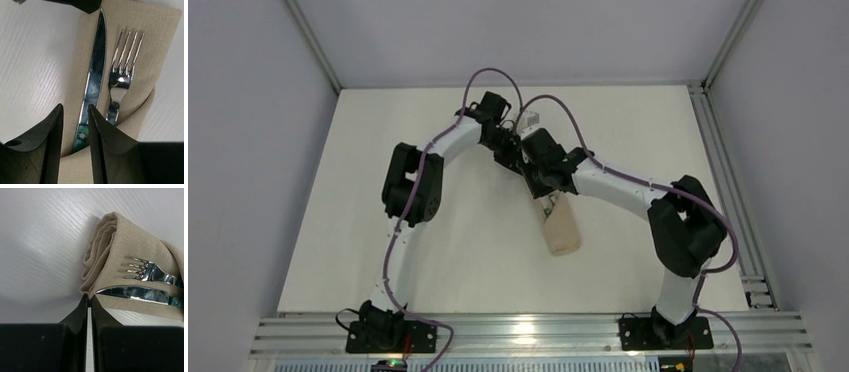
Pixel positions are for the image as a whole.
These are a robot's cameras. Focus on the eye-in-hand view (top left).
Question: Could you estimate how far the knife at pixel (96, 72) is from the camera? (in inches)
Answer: 7.5 inches

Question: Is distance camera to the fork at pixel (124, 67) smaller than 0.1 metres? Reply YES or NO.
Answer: NO

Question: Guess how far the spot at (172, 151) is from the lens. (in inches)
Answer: 1.3 inches

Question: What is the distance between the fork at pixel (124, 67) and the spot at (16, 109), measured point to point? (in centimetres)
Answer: 12.8 centimetres

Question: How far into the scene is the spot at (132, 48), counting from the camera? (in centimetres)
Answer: 18.2 centimetres

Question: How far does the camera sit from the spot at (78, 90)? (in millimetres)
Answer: 192 millimetres

